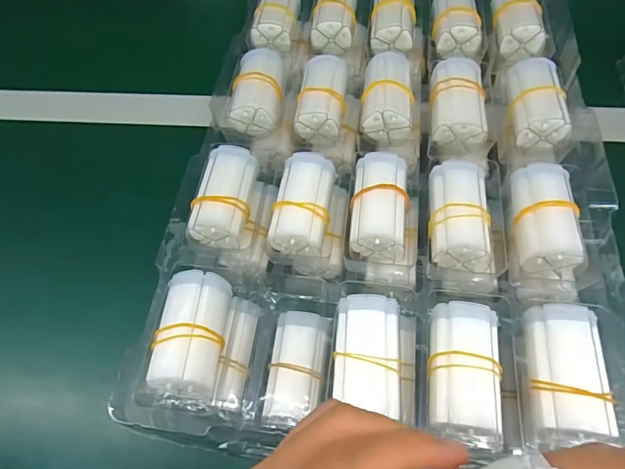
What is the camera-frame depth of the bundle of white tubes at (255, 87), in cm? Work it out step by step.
Edge pixels: (267, 48), (248, 135)
Real span parallel to the image plane ≈ 7.1 cm
Span in the image = sqrt((267 - 248)^2 + (135 - 48)^2) = 89 px
Focal length ≈ 420 px
Depth = focal length * real span / span in the image = 420 * 7.1 / 89 = 33.5 cm
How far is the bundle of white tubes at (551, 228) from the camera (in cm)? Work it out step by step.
Edge pixels: (537, 162), (552, 279)
Real span parallel to the image plane ≈ 7.5 cm
Span in the image = sqrt((552 - 537)^2 + (279 - 162)^2) = 118 px
Depth = focal length * real span / span in the image = 420 * 7.5 / 118 = 26.7 cm
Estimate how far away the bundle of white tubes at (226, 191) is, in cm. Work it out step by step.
Edge pixels: (232, 145), (216, 247)
Real span parallel to the image plane ≈ 7.1 cm
Span in the image = sqrt((232 - 216)^2 + (247 - 145)^2) = 103 px
Depth = focal length * real span / span in the image = 420 * 7.1 / 103 = 29.0 cm
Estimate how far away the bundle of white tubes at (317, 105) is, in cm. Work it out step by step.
Edge pixels: (329, 55), (314, 144)
Real span parallel to the image plane ≈ 7.1 cm
Span in the image = sqrt((329 - 314)^2 + (144 - 55)^2) = 90 px
Depth = focal length * real span / span in the image = 420 * 7.1 / 90 = 33.1 cm
